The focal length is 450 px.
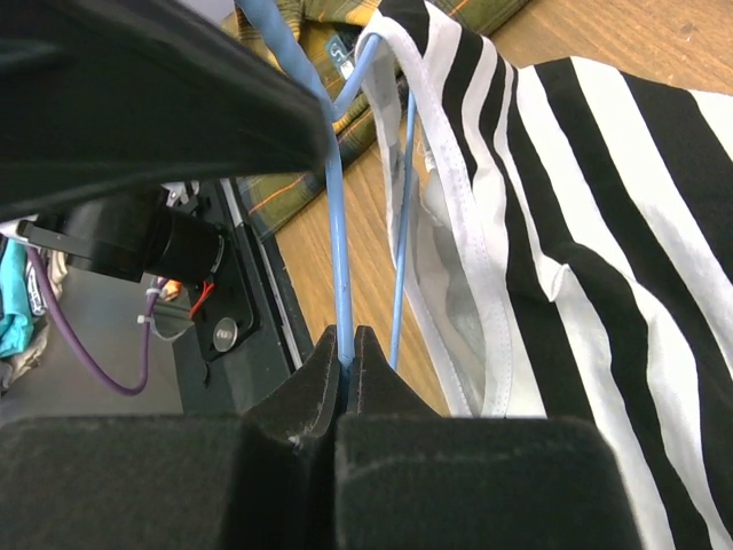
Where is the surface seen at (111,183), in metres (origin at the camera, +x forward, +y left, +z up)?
(0.075, 0.044, 0.016)

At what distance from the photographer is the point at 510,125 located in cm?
25.1

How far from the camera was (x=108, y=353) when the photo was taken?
508 mm

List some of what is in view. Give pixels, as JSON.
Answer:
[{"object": "hanger", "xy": [336, 217]}]

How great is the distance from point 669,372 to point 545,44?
0.232m

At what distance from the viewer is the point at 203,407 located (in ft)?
1.288

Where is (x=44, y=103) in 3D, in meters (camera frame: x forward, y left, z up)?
(0.064, 0.047, 0.025)

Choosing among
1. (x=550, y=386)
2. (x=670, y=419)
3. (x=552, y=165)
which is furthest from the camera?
(x=552, y=165)

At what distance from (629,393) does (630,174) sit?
0.318 ft

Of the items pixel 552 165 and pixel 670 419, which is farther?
pixel 552 165

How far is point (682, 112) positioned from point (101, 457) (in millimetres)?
238

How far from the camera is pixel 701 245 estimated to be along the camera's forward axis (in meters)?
0.174

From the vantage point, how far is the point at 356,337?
0.131 meters

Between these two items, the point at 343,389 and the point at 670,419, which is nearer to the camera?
the point at 343,389

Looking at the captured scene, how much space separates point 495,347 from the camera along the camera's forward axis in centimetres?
20.8

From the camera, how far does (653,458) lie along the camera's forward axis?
172mm

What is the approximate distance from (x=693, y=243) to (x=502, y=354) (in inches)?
3.51

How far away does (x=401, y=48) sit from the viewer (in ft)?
0.525
